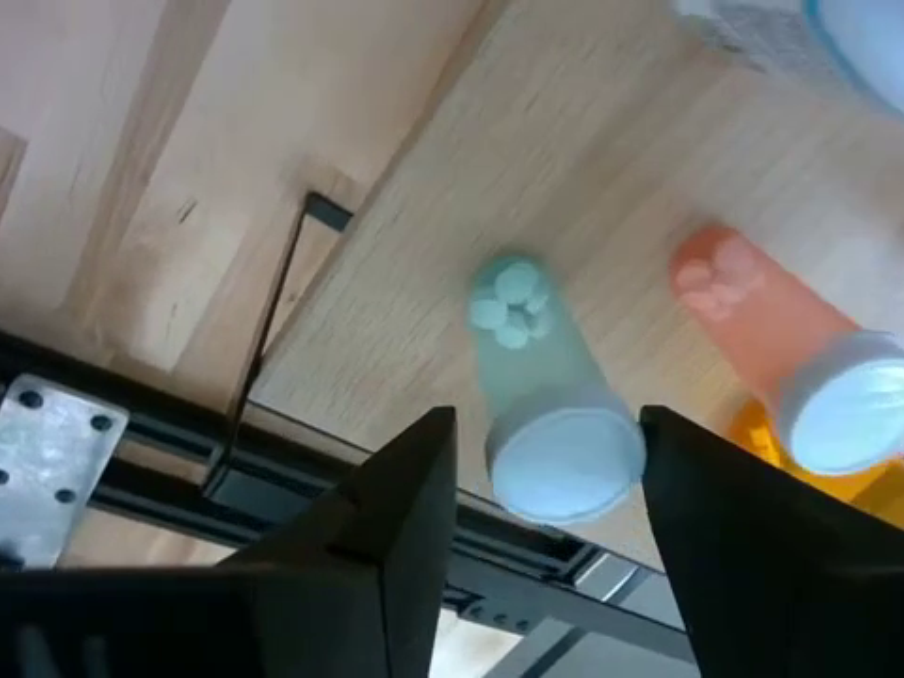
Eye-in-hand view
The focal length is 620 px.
- If the pink bottle at (840, 387) is pushed straight away from the white cap at (565, 439), which way does the pink bottle at (840, 387) slide in the image, left or right?
A) right B) left
- A
- Cutting the print down the middle and keeping only the left piece, would you still have most of the pink bottle at (840, 387)?
A) no B) yes
- A
